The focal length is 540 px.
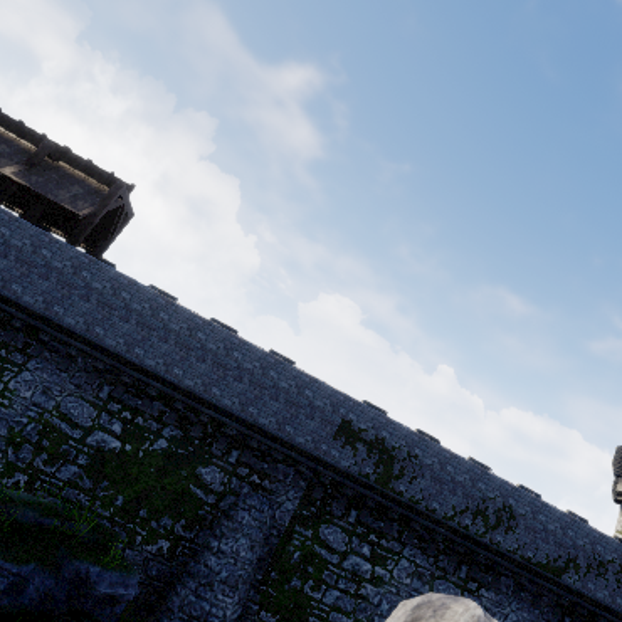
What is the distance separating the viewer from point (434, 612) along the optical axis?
281 cm

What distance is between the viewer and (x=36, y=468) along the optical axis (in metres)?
19.6

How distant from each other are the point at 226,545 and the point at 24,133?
18.1m

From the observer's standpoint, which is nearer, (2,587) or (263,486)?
(2,587)

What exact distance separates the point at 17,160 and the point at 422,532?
2110cm

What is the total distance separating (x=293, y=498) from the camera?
20.6m

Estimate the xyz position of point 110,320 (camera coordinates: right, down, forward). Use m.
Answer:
(-6.86, 0.28, 20.61)

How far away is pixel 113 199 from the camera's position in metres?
22.6

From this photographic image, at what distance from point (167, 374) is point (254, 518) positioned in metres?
5.93

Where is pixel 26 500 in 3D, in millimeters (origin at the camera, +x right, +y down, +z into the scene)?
(-7388, 5015, 16225)

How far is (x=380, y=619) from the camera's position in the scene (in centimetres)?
2003

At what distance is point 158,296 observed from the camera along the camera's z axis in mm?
21064

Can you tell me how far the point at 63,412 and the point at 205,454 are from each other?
16.1 ft

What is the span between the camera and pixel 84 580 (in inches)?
602

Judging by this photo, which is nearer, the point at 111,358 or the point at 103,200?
the point at 111,358

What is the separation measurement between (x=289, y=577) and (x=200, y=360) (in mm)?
8333

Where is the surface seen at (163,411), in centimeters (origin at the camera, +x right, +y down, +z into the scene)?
(-502, 353, 2064)

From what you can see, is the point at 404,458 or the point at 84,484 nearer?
the point at 84,484

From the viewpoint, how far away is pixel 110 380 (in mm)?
20614

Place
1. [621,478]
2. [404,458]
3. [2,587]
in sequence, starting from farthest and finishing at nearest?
[621,478] > [404,458] > [2,587]

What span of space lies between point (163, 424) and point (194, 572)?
4980 millimetres

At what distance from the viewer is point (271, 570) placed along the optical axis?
19.9 meters

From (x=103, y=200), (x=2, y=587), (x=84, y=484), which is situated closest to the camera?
(x=2, y=587)
